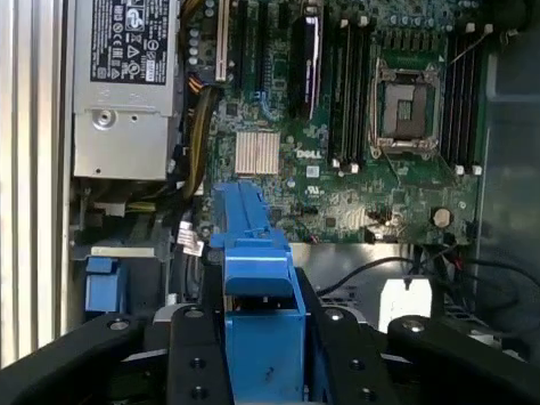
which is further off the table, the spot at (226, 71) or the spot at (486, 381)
The spot at (486, 381)
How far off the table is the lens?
47.4 cm
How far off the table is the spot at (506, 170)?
4.3 cm
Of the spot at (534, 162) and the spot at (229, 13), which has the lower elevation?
The spot at (229, 13)
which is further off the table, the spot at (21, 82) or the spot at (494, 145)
The spot at (494, 145)
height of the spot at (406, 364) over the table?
38.3 cm
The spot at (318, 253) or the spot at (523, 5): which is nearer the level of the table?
The spot at (318, 253)
